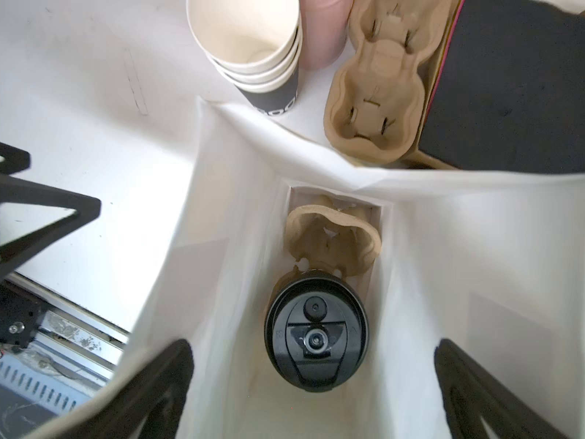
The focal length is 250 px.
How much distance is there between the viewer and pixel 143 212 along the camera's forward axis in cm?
34.7

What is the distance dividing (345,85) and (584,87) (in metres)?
0.271

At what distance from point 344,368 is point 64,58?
495 mm

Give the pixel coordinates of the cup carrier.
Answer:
(332,236)

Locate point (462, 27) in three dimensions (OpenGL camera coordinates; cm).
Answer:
(19.7, 20.8, -26.7)

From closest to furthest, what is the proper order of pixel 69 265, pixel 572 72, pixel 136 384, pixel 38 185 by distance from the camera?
pixel 136 384, pixel 38 185, pixel 572 72, pixel 69 265

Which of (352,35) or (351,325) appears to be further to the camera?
(352,35)

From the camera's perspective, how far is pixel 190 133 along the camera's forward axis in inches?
13.51

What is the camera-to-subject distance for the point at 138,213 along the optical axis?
1.140 feet

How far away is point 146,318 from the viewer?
0.090 m

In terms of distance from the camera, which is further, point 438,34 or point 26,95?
point 26,95

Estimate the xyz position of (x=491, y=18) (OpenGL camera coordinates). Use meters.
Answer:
(0.231, 0.216, -0.264)

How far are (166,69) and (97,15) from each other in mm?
117

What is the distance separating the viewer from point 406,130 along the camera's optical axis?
0.268 m

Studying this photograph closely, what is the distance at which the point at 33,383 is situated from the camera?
1.163 feet

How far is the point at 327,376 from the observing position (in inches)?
6.87

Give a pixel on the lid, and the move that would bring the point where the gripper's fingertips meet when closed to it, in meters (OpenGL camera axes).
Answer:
[317,334], offset (0.010, -0.026, -0.078)

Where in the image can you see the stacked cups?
[251, 45]

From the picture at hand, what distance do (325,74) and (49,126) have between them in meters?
0.380

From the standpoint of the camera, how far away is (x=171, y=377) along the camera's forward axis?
0.293ft

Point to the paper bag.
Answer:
(486, 246)

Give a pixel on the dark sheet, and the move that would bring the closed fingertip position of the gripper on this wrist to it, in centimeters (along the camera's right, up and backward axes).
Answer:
(523, 87), offset (25.9, 19.2, -16.6)
